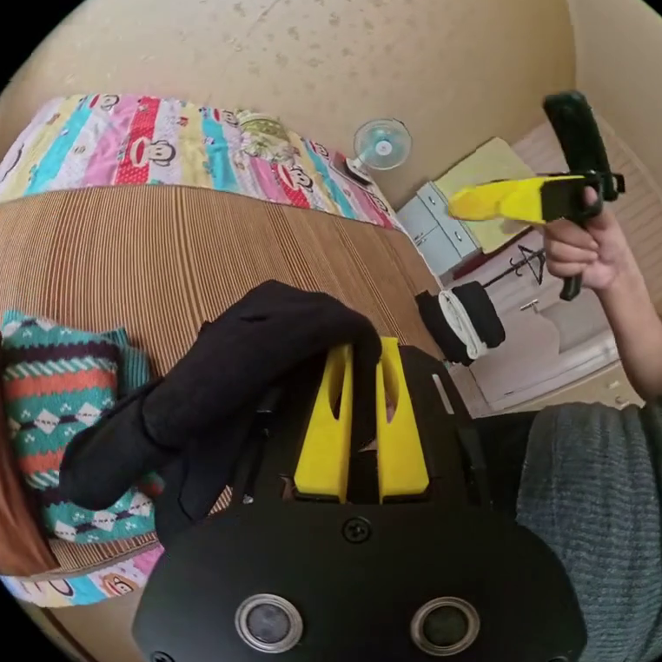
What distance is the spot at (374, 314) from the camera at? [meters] 0.92 meters.
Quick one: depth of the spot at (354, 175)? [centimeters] 149 centimeters.
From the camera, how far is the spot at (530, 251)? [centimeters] 205 centimeters.
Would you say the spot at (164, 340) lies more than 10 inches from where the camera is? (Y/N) Y.
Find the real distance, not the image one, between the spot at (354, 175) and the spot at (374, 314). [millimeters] 1156 millimeters.
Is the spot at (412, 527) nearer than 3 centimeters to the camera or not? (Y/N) N.
